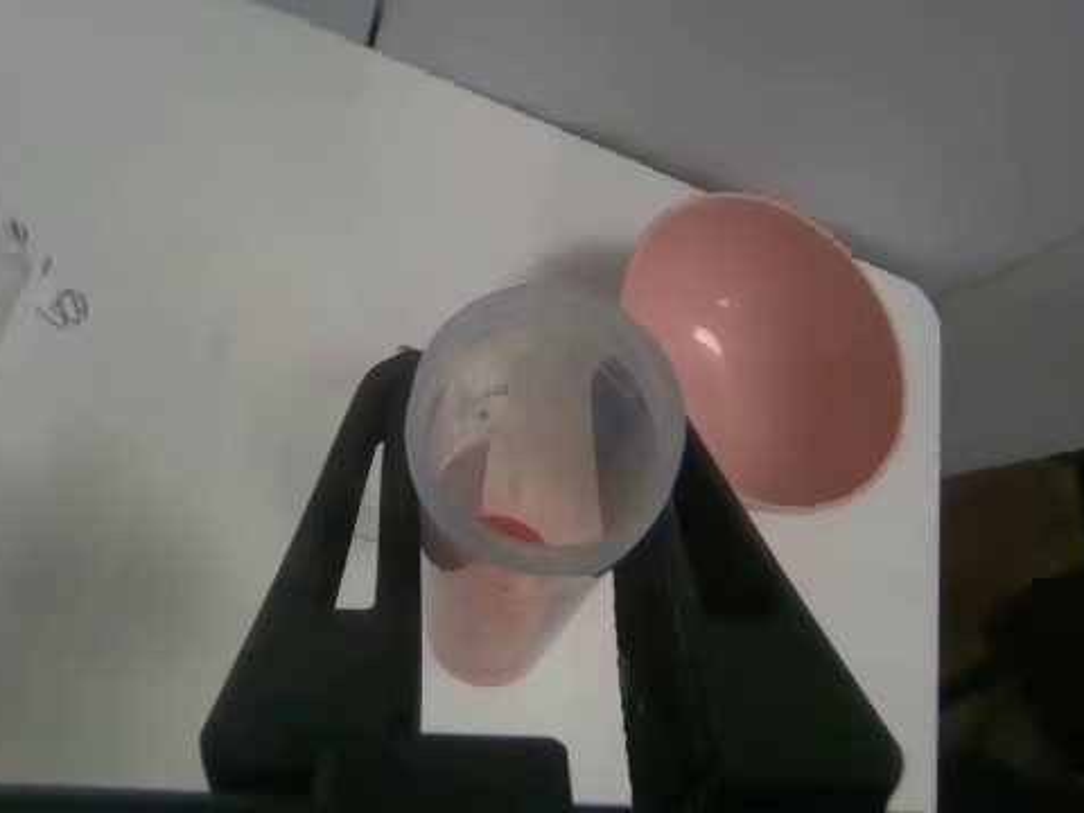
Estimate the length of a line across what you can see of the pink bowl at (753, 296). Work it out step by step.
Real size ≈ 14.8 cm
Edge pixels: (692, 200), (860, 489)
Size in the image = √((860 − 692)² + (489 − 200)²) = 334 px
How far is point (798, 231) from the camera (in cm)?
35.0
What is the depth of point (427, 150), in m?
0.382
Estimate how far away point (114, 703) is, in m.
0.275
